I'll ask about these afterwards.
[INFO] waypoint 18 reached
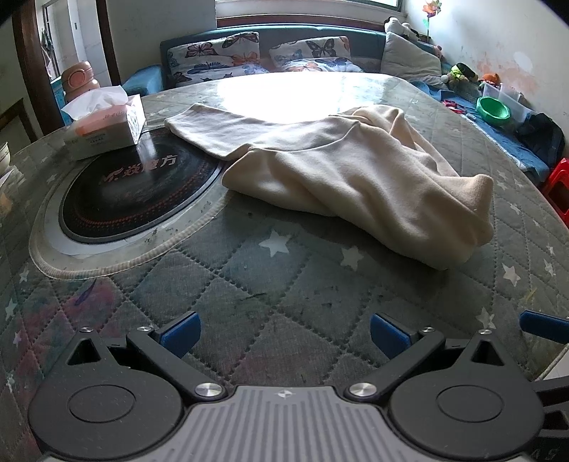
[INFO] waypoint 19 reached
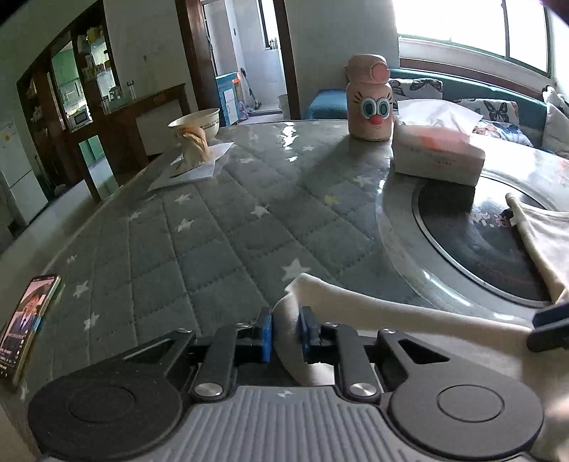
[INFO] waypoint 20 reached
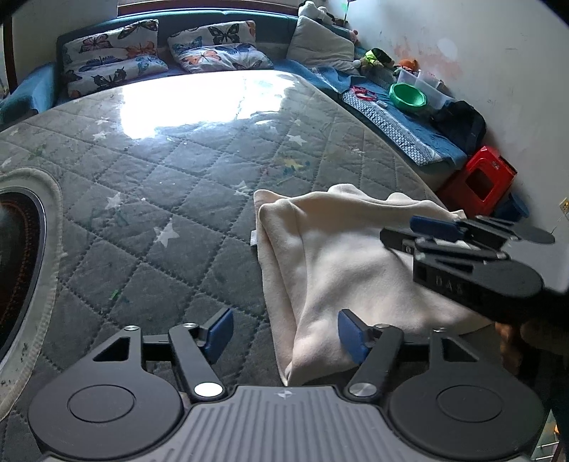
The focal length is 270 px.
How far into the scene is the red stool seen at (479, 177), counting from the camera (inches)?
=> 50.2 inches
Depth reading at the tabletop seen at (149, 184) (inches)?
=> 9.2 inches
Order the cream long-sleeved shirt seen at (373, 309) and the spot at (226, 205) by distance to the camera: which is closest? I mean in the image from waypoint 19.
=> The cream long-sleeved shirt seen at (373, 309)
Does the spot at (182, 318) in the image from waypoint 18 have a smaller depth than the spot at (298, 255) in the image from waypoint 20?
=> Yes
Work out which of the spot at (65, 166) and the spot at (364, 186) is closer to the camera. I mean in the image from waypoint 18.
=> The spot at (364, 186)
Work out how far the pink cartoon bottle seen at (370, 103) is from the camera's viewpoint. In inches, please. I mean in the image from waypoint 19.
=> 14.1 inches
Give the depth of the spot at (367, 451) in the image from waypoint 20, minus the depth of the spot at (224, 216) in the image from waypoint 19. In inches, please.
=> -9.6 inches
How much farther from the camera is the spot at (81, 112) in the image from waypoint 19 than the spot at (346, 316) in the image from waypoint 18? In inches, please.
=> 97.8 inches
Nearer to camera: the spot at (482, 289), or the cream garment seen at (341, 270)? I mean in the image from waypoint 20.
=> The spot at (482, 289)
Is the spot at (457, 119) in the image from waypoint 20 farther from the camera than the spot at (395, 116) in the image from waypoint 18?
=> Yes
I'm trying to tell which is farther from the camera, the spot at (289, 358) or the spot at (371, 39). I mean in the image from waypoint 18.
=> The spot at (371, 39)
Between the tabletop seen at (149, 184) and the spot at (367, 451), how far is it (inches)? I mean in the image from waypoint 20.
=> 10.5 inches
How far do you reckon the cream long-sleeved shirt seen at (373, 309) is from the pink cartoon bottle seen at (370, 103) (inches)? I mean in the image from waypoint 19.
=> 13.6 inches
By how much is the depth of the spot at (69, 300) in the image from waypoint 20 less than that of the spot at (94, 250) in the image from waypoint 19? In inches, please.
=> 4.9 inches
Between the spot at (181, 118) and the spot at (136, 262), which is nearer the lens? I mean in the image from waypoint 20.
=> The spot at (136, 262)
